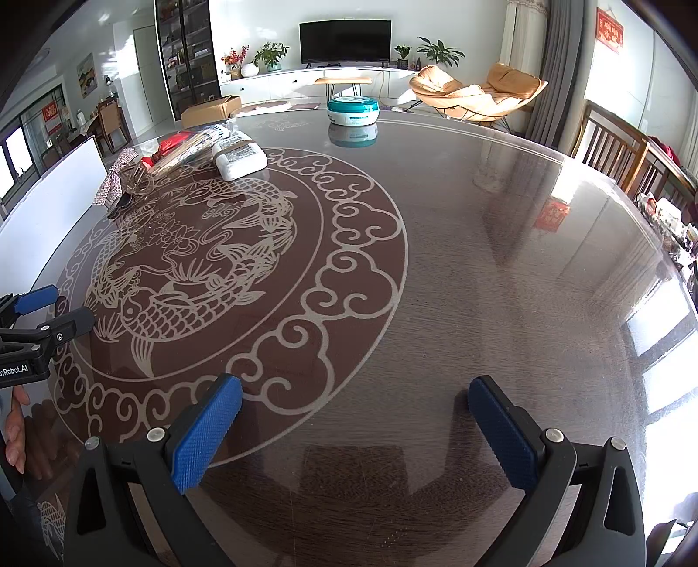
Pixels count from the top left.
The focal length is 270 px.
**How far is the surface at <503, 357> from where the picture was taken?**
Around 12.5 cm.

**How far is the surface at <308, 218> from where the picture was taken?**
Around 18.9 cm.

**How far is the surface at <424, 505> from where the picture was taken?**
Around 8.5 cm.

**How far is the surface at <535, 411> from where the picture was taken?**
Around 10.6 cm.

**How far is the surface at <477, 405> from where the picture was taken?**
Around 10.1 cm.

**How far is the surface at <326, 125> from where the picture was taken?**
Around 32.5 cm.

